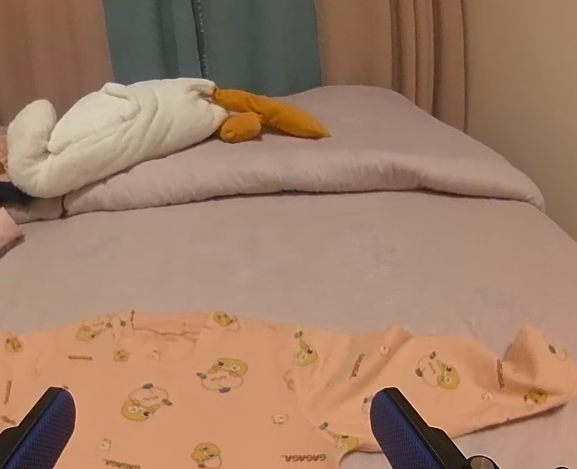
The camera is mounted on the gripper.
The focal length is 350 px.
- farther target (the spot at pixel x=8, y=43, the spot at pixel x=253, y=356): The spot at pixel x=8, y=43
- the spot at pixel x=124, y=252 / the spot at pixel x=439, y=115 distance: 147.1cm
- greater camera distance (the spot at pixel x=299, y=78, the spot at pixel x=112, y=218): The spot at pixel x=299, y=78
- depth reading for the spot at pixel x=124, y=252: 52.3cm
- distance camera to the spot at pixel x=396, y=75: 136.9cm
- the spot at pixel x=439, y=115 camera distance: 146.3cm
